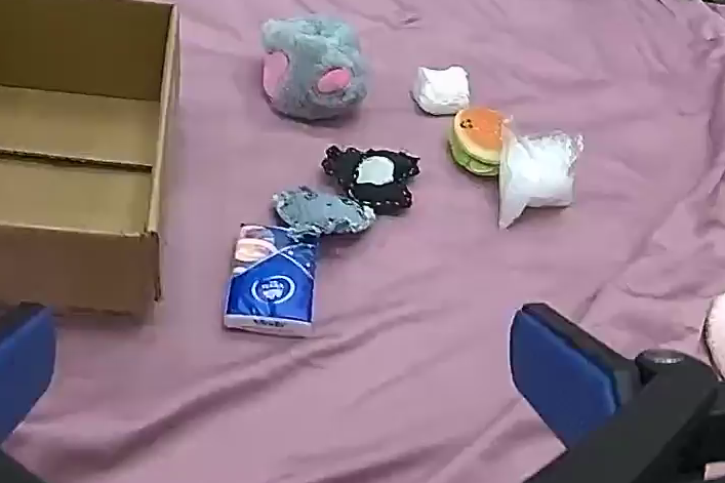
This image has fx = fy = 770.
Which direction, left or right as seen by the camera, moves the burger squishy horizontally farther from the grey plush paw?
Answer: right
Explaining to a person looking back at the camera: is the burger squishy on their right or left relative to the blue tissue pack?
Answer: left
